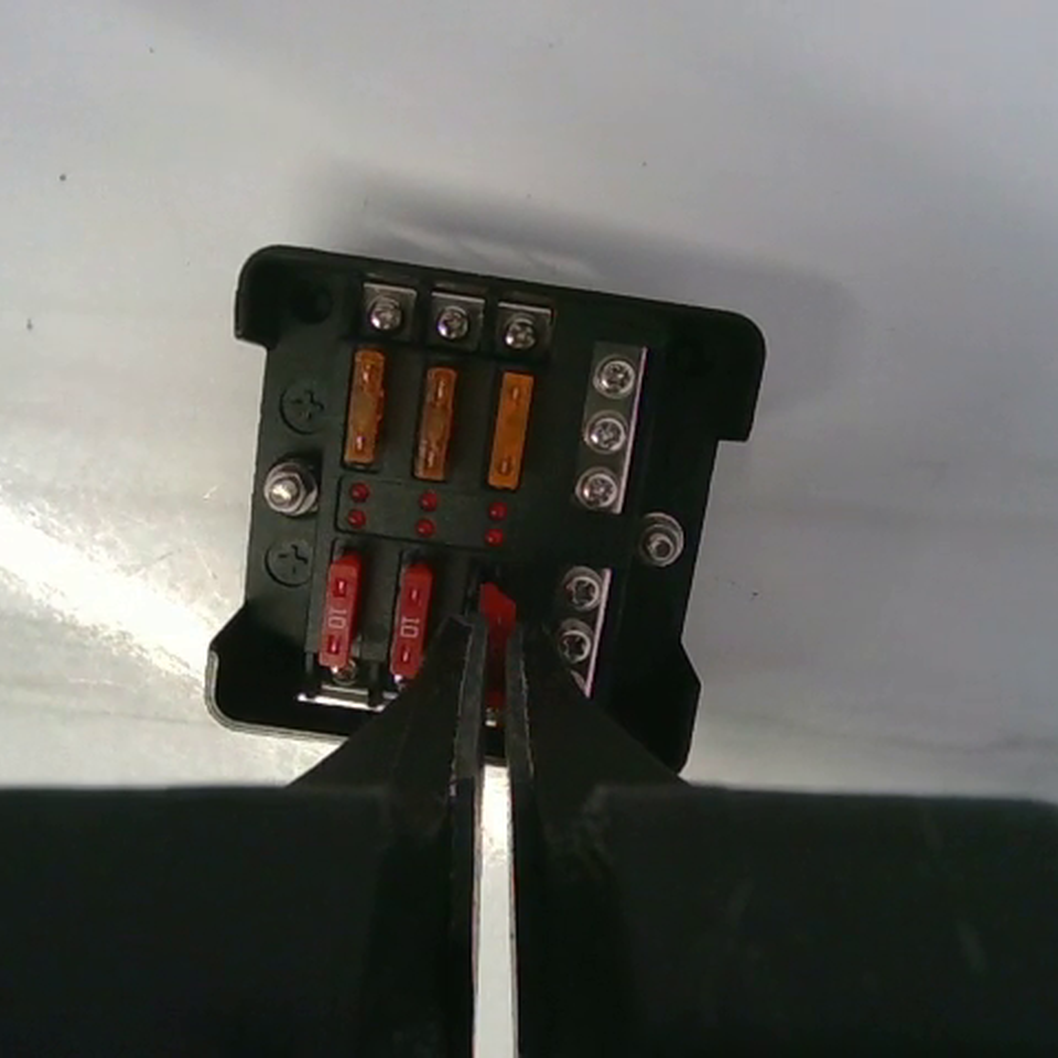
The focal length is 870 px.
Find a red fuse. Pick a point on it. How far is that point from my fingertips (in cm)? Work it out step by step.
Where the fingertips would meet: pixel (480, 639), depth ~ 14.9 cm
Red fuse: pixel (342, 578), depth ~ 14.9 cm
Ahead = object depth - fingertip depth = 14.9 - 14.9 = 0.0 cm
Right of the fingertips ~ -2.4 cm
Down from the fingertips ~ -1.0 cm
Total distance = sqrt(ahead**2 + right**2 + down**2) = sqrt(0.0**2 + (-2.4)**2 + (-1.0)**2) = 2.6 cm
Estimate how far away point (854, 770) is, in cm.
19.2
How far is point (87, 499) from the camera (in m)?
0.178
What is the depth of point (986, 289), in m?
0.169
